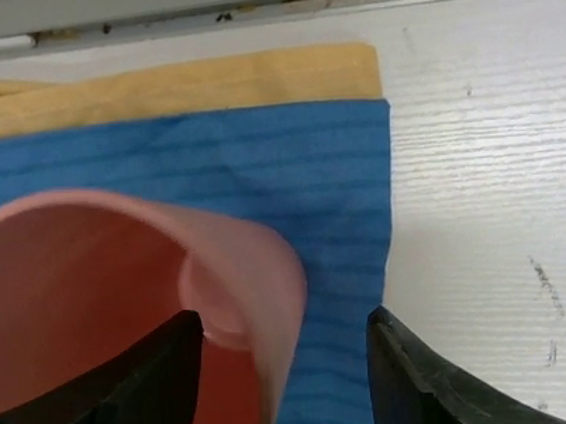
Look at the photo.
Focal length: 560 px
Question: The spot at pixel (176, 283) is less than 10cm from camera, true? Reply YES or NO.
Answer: NO

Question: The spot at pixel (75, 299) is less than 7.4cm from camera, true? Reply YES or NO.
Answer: NO

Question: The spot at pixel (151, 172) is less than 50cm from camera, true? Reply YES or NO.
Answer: YES

